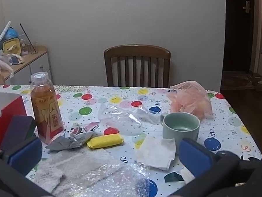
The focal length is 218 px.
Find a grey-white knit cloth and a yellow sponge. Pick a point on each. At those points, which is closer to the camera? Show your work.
Grey-white knit cloth: at (70, 165), depth ≈ 45.1 cm
Yellow sponge: at (104, 141), depth ≈ 51.2 cm
Compare the depths: 45.1 < 51.2
Closer to the camera: grey-white knit cloth
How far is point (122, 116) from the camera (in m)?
0.646
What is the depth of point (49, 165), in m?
0.442
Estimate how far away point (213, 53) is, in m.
1.375
